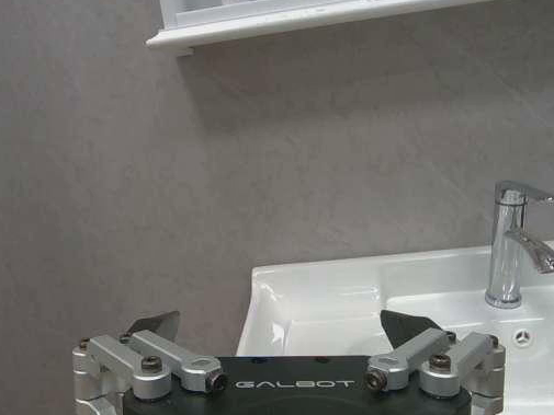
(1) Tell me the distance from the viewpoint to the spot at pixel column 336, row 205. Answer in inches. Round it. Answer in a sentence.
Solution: The spot at pixel column 336, row 205 has a depth from the camera of 28 inches.
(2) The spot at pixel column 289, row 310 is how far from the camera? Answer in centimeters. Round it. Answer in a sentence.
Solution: The depth of the spot at pixel column 289, row 310 is 70 centimeters.
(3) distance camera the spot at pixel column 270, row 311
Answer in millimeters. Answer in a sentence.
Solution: The spot at pixel column 270, row 311 sits 689 millimeters from the camera.
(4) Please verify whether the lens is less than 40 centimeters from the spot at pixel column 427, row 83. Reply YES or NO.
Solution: NO
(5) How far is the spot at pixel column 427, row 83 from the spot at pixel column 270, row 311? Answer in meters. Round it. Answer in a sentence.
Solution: From the spot at pixel column 427, row 83 to the spot at pixel column 270, row 311 it is 0.43 meters.
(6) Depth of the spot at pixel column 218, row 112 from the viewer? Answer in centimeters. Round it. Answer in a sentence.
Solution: The z-distance from the camera to the spot at pixel column 218, row 112 is 69 centimeters.
